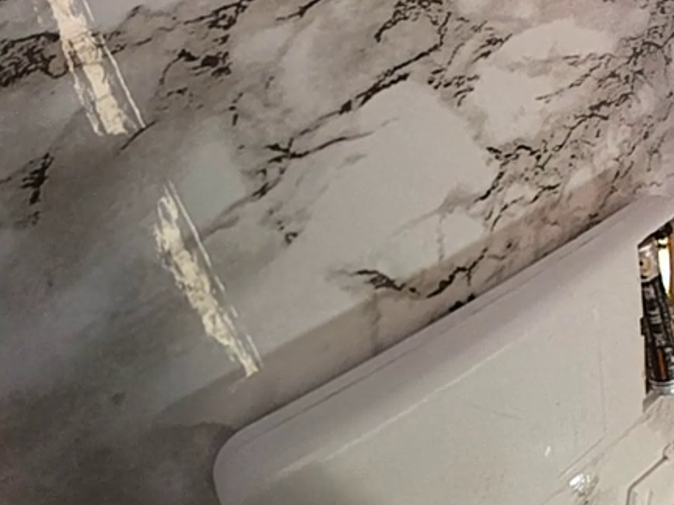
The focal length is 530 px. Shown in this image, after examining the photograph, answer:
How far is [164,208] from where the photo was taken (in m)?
0.08

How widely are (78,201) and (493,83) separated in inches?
3.36

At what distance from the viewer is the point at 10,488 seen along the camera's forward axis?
0.244ft

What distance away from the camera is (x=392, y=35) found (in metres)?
0.10

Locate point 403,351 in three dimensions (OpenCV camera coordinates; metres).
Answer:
(0.012, 0.018, 0.095)

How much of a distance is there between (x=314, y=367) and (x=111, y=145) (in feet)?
0.18

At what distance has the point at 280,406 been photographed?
95 mm

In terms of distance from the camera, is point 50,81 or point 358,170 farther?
point 358,170

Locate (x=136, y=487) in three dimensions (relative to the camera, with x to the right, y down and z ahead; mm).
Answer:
(-37, 42, 84)

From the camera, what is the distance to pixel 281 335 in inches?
3.68

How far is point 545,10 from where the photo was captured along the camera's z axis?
112 mm

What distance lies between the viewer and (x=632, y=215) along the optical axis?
0.12 m

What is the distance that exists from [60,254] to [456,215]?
0.07 meters

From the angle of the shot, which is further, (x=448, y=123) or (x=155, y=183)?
(x=448, y=123)

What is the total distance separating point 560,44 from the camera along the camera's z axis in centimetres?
11.5

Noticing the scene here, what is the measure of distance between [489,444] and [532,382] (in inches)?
0.59

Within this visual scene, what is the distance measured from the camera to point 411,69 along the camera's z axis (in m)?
0.10

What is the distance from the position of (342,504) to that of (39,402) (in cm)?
5.4

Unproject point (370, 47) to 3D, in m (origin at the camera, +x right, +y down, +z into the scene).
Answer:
(0.006, -0.039, 0.095)
